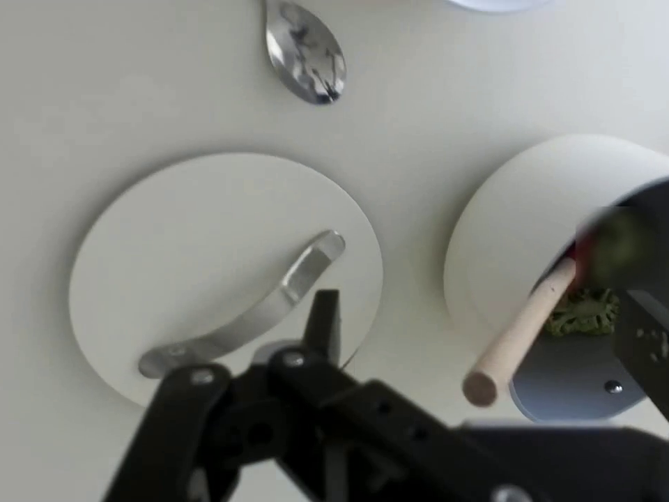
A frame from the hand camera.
Need depth of the white lid near column 216, row 265 from the camera. Use centimetres. Number only.
34.3
The wooden spatula near column 525, row 328 vs pixel column 139, row 34: is the first one nearer the camera?
Yes.
Depth reading at pixel column 424, row 277, in centimetres? Number only.
41.3
Identify whichever of pixel column 35, row 125 and pixel column 582, row 316 lies farther from the camera.
pixel column 582, row 316
Pixel column 634, row 365 vs pixel column 413, row 71, which is nearer the lens?
pixel column 634, row 365
Looking at this photo, what's the depth of pixel column 258, row 325, in centimetres? Number only.
33.6
